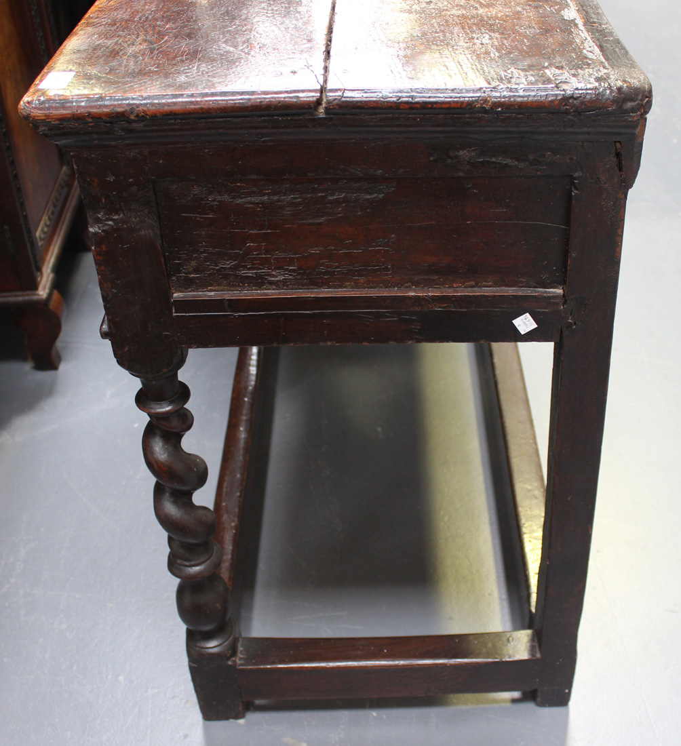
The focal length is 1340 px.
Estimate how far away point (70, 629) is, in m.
1.90
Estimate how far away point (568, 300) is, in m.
1.43
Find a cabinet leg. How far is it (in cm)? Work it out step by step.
Position in the image: (189, 545)
Opposite edges: (159, 378), (222, 718)
Size in the image = sqrt((222 - 159)^2 + (718 - 378)^2) = 346 px
Actual size: about 42.0 cm
Distance = focal length * actual size / size in the image = 1340 * 42.0 / 346 = 162.7 cm
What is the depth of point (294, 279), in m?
1.44
